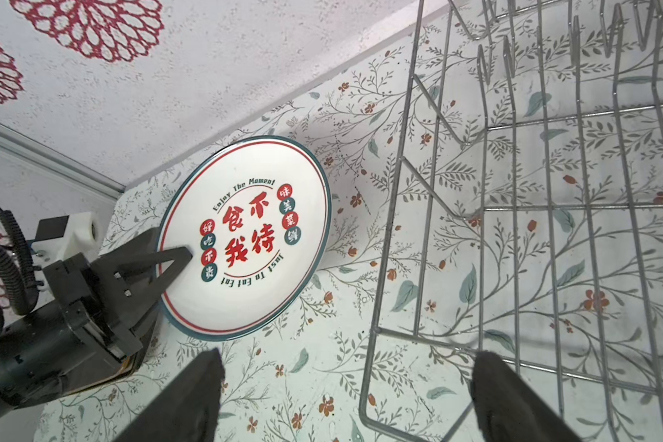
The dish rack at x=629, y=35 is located forty centimetres from the end effector's fingertips.
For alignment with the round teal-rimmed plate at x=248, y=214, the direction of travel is left.
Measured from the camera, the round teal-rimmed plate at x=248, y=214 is thirty-six centimetres away.
